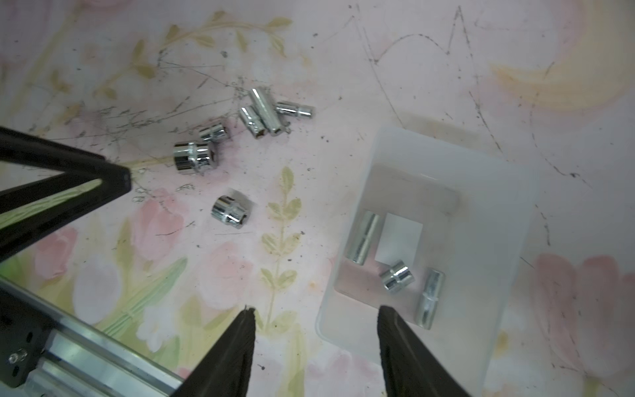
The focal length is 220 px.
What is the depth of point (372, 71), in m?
0.235
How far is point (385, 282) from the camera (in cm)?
21.6
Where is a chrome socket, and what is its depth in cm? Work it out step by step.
Pixel: (230, 212)
Endpoints: (214, 202), (245, 221)
Size in pixels = √((245 − 214)² + (221 − 202)²) = 36 px
Physical size ≈ 3.4 cm
Depth = focal length × physical size ÷ size in pixels = 220 × 3.4 ÷ 36 = 20.8 cm
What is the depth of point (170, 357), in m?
0.234
